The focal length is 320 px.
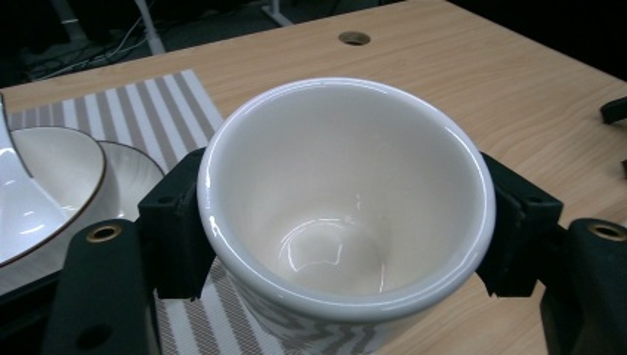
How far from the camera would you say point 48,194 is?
0.221 m

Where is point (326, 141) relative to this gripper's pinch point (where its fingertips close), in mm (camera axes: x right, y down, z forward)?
(0, -8, 2)

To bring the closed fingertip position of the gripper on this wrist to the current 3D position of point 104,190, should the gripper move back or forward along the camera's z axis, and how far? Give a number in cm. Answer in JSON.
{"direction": "forward", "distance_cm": 8.6}

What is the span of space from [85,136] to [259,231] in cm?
18.1

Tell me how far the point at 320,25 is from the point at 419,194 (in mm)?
488

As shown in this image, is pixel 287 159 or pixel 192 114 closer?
pixel 287 159

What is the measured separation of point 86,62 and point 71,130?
186.8 centimetres

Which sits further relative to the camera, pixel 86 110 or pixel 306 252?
pixel 86 110

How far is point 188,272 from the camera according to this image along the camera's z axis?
7.8 cm

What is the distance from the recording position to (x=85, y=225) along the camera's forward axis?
0.181 m

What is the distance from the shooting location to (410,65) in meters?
0.440

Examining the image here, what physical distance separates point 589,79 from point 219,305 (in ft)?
1.748

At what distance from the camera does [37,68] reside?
5.325ft

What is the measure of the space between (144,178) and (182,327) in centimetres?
12.6

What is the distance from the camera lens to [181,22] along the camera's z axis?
198.4cm

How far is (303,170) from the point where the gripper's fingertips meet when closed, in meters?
0.012

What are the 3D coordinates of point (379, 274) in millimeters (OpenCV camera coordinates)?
(24, 35, 116)

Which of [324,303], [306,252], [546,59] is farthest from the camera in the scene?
[546,59]

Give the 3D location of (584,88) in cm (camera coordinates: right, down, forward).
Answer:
(35.3, -11.7, 41.5)

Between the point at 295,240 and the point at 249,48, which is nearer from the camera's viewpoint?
the point at 295,240

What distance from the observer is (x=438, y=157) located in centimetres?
9.3

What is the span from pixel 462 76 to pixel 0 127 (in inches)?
18.52

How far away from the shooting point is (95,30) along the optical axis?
5.684 ft

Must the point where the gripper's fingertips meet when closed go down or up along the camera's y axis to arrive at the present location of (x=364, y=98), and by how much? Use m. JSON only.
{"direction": "up", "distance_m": 0.020}

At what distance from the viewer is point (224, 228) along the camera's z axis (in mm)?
71

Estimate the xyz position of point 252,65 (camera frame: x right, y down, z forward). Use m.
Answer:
(-0.083, -0.150, 0.430)

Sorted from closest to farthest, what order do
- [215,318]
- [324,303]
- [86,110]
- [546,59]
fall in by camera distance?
[324,303]
[215,318]
[86,110]
[546,59]
